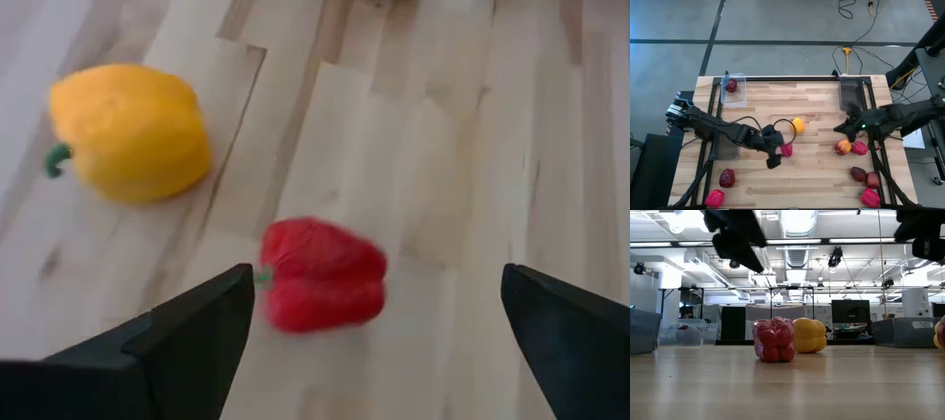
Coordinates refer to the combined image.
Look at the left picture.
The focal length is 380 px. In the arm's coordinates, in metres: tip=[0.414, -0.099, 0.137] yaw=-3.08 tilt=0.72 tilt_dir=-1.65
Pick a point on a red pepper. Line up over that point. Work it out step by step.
Red pepper: pixel (321, 274)
Spot straight below the gripper: (344, 314)
Error right in the picture ≈ -0.013 m
Error up in the picture ≈ 0.019 m
Picture right, in the arm's axes = (cos(yaw), sin(yaw)) = (cos(-3.08), sin(-3.08)) = (-0.998, -0.062)
Picture up, in the arm's axes = (-sin(yaw), cos(yaw)) = (0.062, -0.998)
Move = error right * picture right + error up * picture up = -0.013 * (-0.998, -0.062) + 0.019 * (0.062, -0.998) = (0.014, -0.018) m
Goal = tip + move = (0.414, -0.099) + (0.014, -0.018) = (0.428, -0.117) m
Length of the move = sqrt(0.014^2 + (-0.018)^2) = 0.023 m
Lined up before moving (within 0.02 m)? 0.023 >= 0.02, so no
